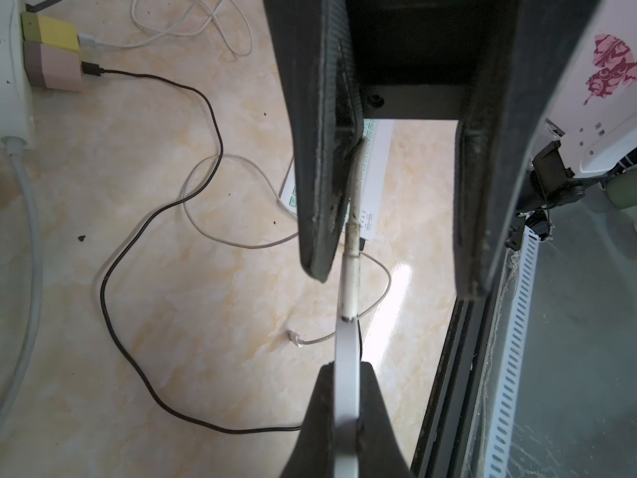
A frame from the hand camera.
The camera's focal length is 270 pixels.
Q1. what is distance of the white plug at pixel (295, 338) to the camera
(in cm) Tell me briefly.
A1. 34 cm, roughly.

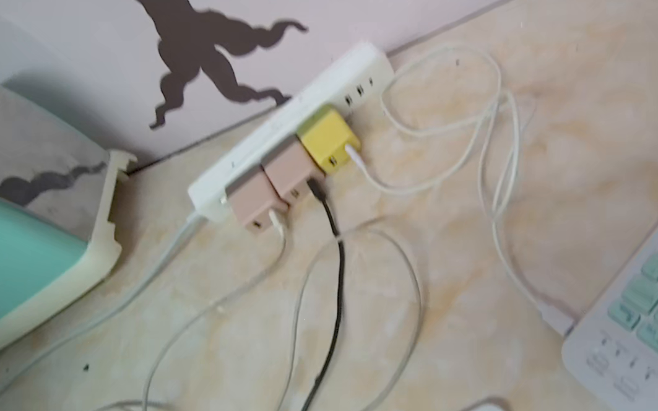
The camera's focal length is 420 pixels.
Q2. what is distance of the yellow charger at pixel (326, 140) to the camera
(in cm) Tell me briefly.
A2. 39 cm, roughly.

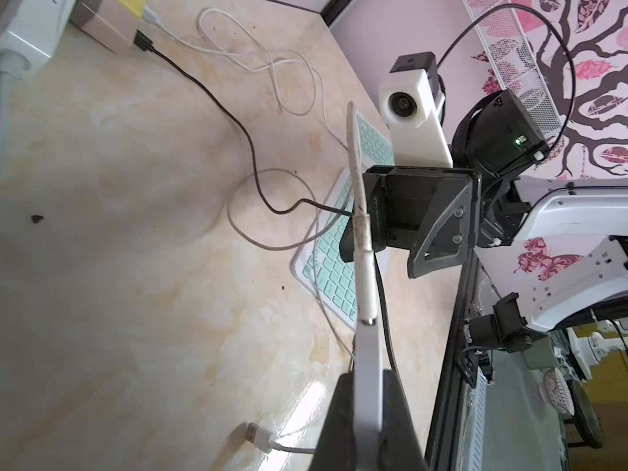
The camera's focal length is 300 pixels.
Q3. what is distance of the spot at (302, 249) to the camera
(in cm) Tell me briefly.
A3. 39 cm, roughly.

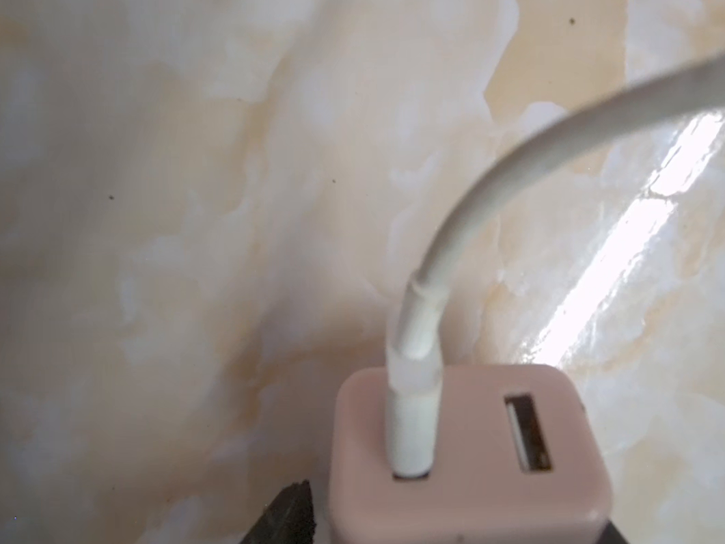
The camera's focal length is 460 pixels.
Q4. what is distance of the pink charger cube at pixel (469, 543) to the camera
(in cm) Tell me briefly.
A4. 6 cm, roughly.

